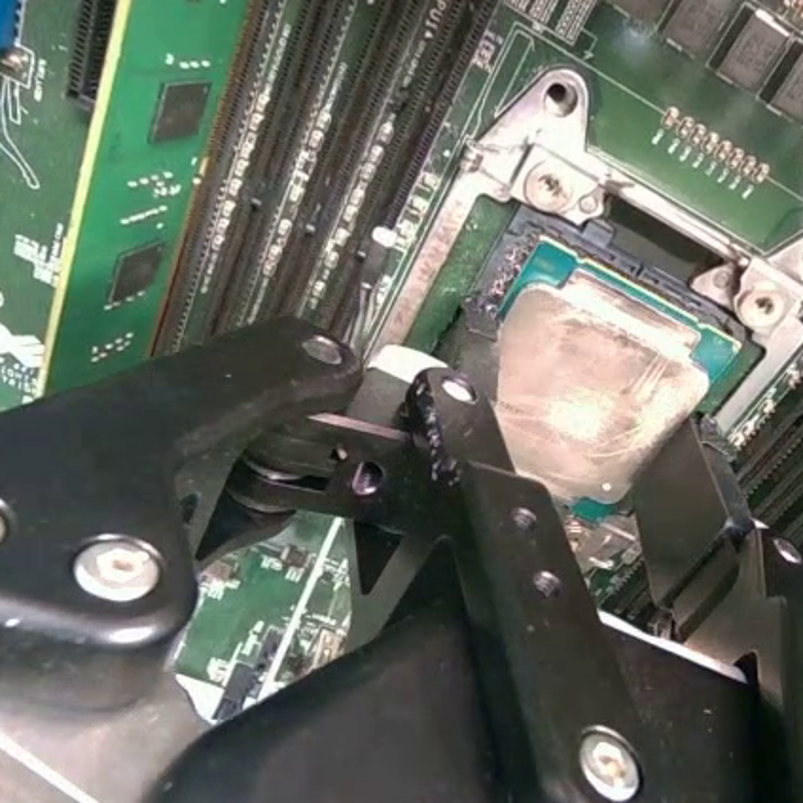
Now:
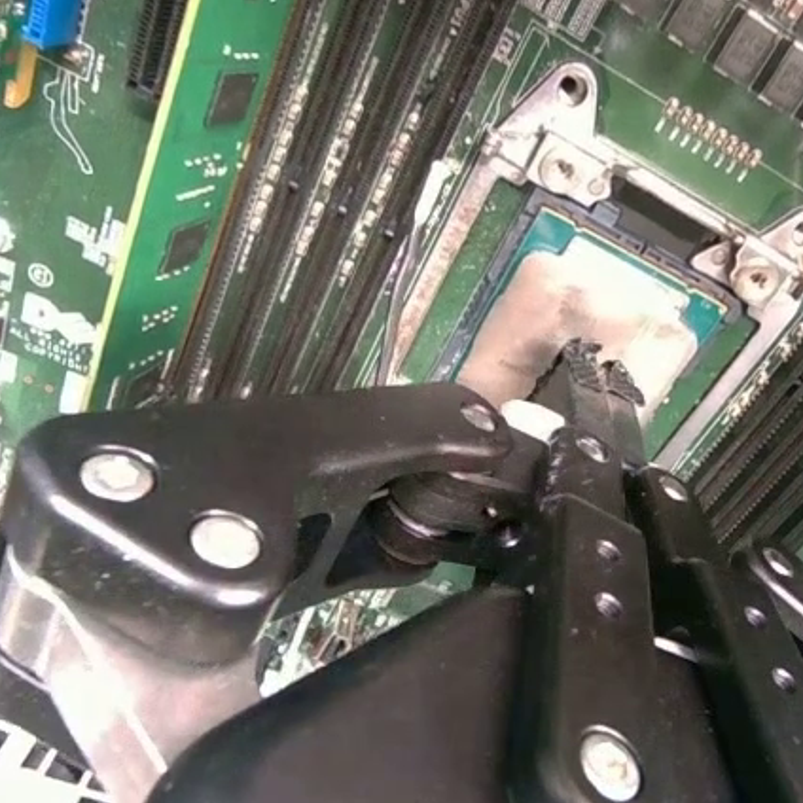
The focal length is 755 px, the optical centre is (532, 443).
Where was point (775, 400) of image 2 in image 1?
[782, 430]
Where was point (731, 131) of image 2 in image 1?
[736, 144]
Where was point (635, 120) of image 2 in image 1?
[630, 131]
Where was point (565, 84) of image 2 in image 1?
[553, 92]
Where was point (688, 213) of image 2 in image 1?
[688, 232]
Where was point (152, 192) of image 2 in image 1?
[90, 216]
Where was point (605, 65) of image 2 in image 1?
[596, 71]
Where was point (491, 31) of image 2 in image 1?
[470, 34]
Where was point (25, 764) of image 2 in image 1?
out of view
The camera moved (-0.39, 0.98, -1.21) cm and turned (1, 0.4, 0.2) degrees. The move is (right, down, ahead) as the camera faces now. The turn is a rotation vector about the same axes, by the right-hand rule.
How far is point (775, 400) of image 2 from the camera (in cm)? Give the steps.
Same point in image 1: (782, 430)
Lens distortion: small
With the camera's turn undone = (782, 430) rotated by (-1, -0.4, -0.2) degrees = (776, 442)
Shift in y = 442 - 400 = 42 px
Pixels from centre = 442 - 443 = -1 px
Depth = (focal length * move down - pixels from centre * move ahead) / shift = (755 * 0.98 - (-1) * (-1.21)) / 42 = (739.9 - 1.21) / 42 = 738.69 / 42 = 17.6 cm
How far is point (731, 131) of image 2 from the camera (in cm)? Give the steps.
Same point in image 1: (736, 144)
Lens distortion: small
With the camera's turn undone = (736, 144) rotated by (-1, -0.4, -0.2) degrees = (728, 159)
Shift in y = 159 - 131 = 28 px
Pixels from centre = 159 - 443 = -284 px
Depth = (focal length * move down - pixels from centre * move ahead) / shift = (755 * 0.98 - (-284) * (-1.21)) / 28 = (739.9 - 343.64) / 28 = 396.26 / 28 = 14.2 cm
